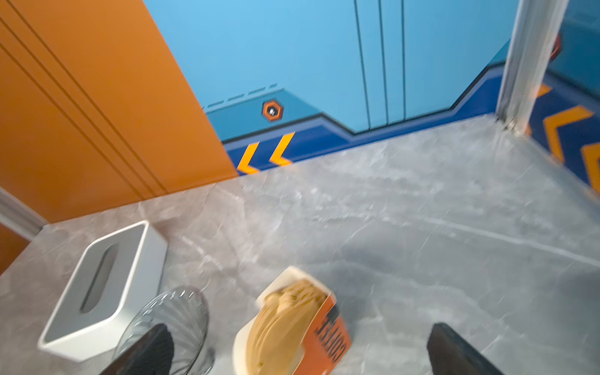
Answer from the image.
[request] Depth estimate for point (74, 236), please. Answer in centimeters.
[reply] 62.4 cm
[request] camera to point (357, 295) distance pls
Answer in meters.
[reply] 0.326 m
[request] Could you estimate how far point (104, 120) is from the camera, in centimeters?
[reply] 54.0 cm
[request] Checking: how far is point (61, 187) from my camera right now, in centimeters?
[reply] 65.6 cm
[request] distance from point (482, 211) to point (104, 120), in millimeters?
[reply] 710 mm
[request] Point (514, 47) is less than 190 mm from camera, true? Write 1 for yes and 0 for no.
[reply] 0
